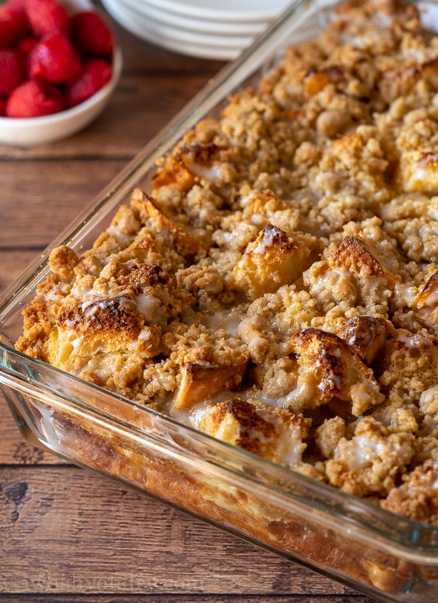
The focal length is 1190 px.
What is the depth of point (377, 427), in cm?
33.1
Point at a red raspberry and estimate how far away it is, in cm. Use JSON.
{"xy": [34, 100], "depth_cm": 45.9}
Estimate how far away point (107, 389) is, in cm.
34.5
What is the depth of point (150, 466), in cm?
34.9
